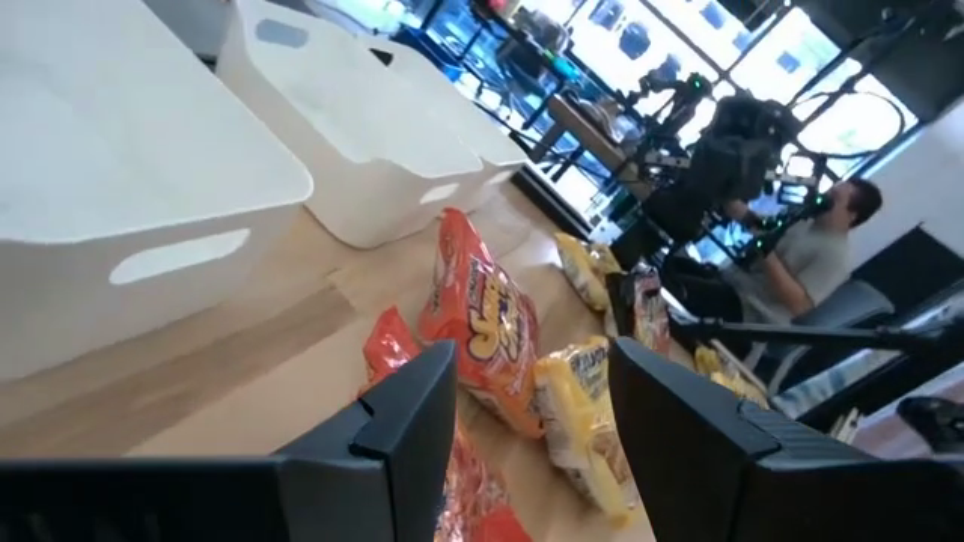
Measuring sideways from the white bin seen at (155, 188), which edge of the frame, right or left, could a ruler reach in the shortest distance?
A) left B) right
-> A)
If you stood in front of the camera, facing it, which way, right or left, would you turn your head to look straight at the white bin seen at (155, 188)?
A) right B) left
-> A)
